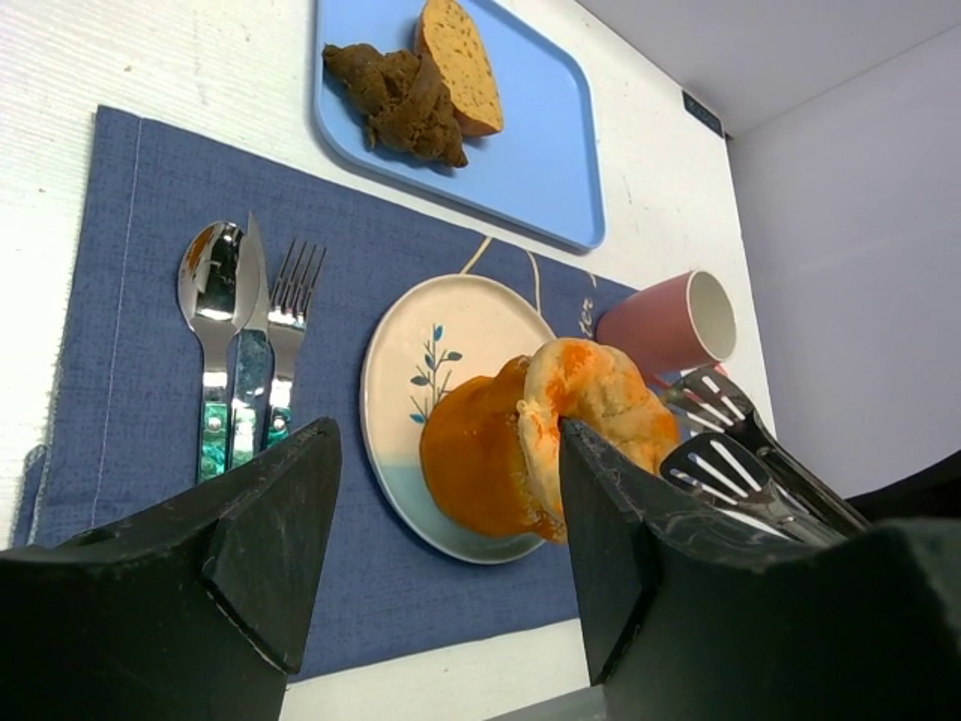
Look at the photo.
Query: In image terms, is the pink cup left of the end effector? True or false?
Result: false
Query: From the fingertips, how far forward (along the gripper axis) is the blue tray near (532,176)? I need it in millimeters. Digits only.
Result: 396
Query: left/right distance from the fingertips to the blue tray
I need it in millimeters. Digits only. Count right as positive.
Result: 60
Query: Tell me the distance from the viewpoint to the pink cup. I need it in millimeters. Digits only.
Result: 478
